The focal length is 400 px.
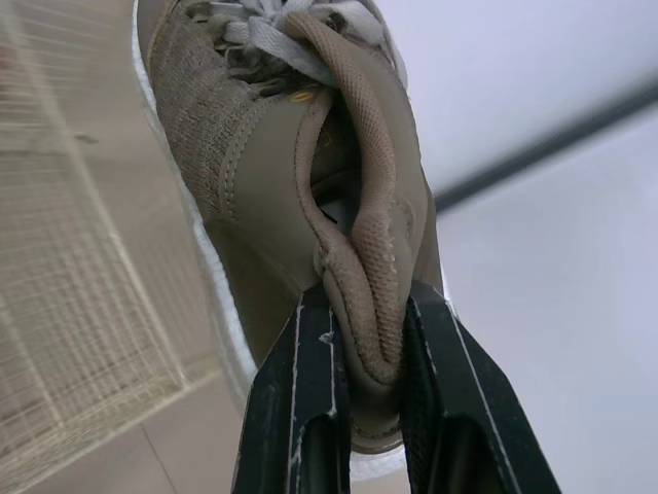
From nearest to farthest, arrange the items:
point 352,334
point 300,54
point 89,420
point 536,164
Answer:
point 352,334
point 300,54
point 89,420
point 536,164

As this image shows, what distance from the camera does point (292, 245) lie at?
3.50 inches

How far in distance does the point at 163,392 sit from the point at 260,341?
0.31 m

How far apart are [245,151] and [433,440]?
0.08 metres

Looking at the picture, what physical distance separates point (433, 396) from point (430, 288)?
21mm

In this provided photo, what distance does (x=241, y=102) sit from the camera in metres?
0.11

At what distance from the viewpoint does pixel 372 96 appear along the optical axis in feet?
0.30

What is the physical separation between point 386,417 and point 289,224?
1.75 inches

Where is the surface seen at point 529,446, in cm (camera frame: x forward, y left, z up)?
(5.7, -2.9, -2.8)

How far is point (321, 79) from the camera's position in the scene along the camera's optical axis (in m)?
0.10

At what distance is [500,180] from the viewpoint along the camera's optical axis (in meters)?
0.70

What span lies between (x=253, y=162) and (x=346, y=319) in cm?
4.9

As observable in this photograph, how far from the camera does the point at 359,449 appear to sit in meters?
0.08

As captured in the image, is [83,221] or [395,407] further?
[83,221]

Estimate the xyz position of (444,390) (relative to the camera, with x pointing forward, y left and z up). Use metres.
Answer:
(0.061, -0.018, -0.022)

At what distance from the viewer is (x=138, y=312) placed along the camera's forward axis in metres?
0.38

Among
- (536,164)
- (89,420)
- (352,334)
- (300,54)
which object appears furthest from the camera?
(536,164)

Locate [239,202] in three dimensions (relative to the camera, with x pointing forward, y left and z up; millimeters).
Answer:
(100, 22, 12)

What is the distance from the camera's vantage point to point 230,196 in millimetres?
102

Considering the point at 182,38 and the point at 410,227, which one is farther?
the point at 182,38

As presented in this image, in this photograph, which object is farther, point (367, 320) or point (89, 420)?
point (89, 420)

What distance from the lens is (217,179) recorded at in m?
0.11
